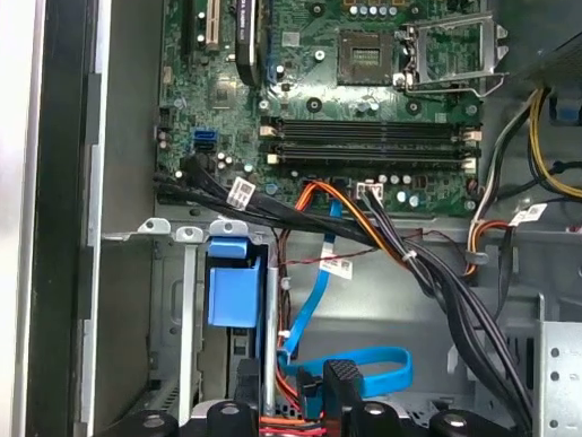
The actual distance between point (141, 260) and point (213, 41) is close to 0.17 meters.
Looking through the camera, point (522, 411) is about 0.23 meters away.
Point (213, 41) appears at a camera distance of 0.33 meters.
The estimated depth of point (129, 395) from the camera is 0.30 meters.
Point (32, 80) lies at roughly 0.36 meters from the camera.
